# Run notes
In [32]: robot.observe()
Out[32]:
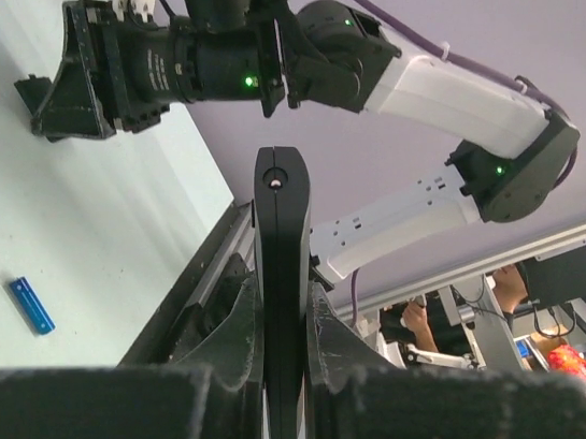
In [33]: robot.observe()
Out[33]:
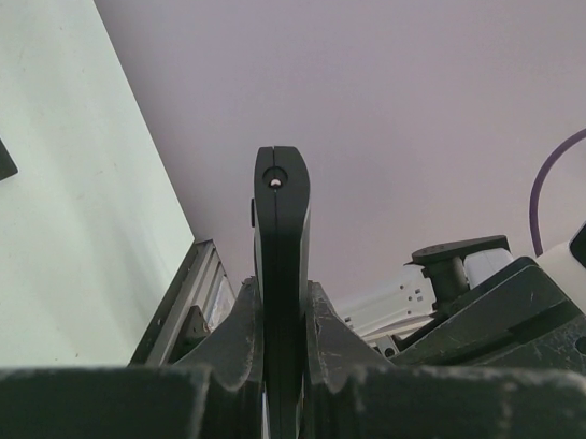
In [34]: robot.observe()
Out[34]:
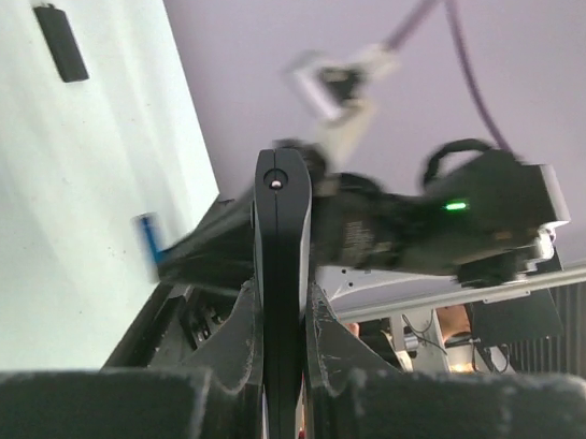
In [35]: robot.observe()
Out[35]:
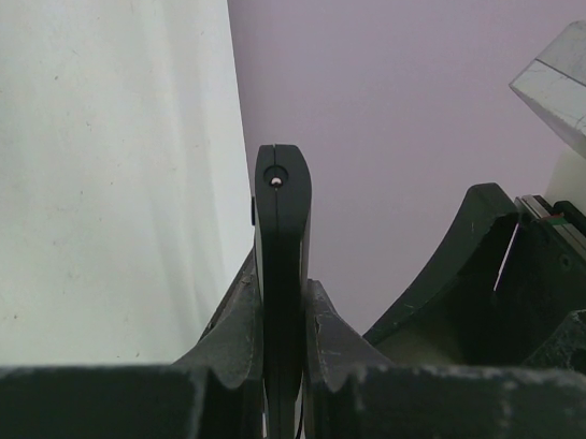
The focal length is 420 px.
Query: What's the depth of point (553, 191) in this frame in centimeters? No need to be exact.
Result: 16 centimeters.
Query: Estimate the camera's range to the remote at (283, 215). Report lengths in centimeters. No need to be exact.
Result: 9 centimeters.
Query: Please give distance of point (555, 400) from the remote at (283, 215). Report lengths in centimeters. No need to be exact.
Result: 6 centimeters.
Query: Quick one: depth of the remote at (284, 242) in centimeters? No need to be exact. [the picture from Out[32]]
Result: 9 centimeters.
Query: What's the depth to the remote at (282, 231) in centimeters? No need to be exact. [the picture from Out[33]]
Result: 9 centimeters.
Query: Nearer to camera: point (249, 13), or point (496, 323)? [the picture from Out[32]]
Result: Point (249, 13).
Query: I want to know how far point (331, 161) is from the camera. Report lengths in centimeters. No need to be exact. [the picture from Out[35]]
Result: 69 centimeters.
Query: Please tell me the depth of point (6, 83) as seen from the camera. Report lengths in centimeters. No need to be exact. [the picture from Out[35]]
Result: 18 centimeters.
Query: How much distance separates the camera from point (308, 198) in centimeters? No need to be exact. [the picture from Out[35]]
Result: 9 centimeters.
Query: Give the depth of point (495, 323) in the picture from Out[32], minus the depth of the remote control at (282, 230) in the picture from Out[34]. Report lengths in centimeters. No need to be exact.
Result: 90 centimeters.
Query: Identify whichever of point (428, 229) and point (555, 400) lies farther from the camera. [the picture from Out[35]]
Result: Point (428, 229).
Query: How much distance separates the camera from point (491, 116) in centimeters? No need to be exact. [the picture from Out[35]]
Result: 64 centimeters.
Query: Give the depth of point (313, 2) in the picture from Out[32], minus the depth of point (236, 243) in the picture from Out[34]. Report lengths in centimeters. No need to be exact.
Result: 6 centimeters.
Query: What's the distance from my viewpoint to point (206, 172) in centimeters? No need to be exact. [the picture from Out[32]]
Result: 70 centimeters.
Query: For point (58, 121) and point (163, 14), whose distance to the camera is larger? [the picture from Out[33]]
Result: Point (163, 14).
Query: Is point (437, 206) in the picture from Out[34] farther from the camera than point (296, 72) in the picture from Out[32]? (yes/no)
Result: No.
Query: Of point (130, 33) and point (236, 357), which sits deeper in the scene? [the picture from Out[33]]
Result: Point (130, 33).
